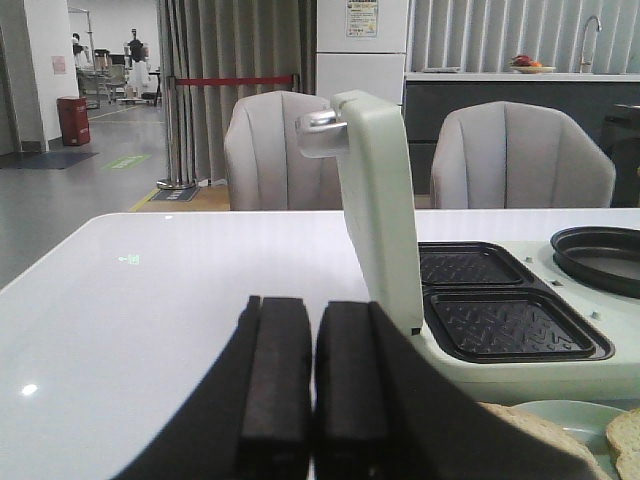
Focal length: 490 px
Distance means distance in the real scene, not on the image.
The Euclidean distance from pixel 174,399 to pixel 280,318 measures 352 millimeters.
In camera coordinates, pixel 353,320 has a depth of 106 millimeters.
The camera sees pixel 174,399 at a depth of 412 millimeters.
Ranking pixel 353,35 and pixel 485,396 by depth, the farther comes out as pixel 353,35.
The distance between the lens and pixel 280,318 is 105 millimeters.
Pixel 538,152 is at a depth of 1386 millimeters.
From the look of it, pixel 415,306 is 344 millimeters from the camera.
